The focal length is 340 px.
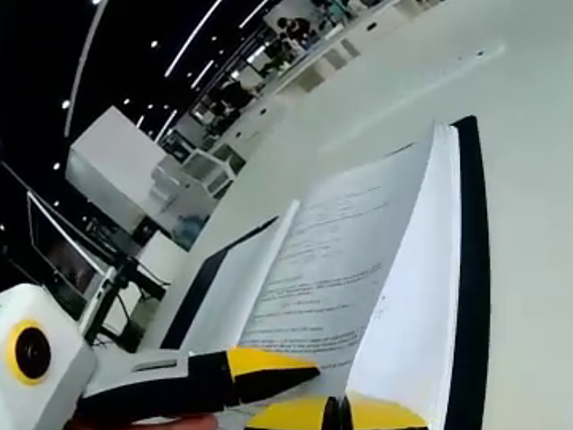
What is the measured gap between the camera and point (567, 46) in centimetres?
19.2

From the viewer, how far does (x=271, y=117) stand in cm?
268.0

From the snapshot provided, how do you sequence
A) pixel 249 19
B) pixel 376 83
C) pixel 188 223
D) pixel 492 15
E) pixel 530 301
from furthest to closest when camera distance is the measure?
1. pixel 249 19
2. pixel 188 223
3. pixel 376 83
4. pixel 492 15
5. pixel 530 301

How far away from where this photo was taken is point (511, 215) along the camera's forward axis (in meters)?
0.147

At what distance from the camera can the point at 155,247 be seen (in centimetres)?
201.0

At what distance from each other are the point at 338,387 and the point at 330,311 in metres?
0.056

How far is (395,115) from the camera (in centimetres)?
36.5

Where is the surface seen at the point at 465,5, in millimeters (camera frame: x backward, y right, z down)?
(-519, 343, -445)

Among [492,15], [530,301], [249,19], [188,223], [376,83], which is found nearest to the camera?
[530,301]

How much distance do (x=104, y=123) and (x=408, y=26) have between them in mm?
4798

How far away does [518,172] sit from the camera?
0.162 meters

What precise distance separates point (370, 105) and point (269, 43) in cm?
548.1

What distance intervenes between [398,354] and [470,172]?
13.1cm

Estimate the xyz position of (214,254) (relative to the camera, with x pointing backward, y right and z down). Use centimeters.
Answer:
(-56.5, -12.5, 6.5)

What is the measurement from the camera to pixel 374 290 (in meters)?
0.183

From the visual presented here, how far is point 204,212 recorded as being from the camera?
3.949 m

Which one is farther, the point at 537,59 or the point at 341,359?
the point at 537,59

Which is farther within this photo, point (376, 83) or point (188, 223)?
point (188, 223)

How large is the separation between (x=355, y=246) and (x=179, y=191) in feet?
12.913

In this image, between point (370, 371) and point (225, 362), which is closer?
point (370, 371)

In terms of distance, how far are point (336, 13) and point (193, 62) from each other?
100.48 inches

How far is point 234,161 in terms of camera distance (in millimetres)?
3375

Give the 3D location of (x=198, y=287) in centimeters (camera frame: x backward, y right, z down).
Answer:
(-50.8, -14.1, 11.1)
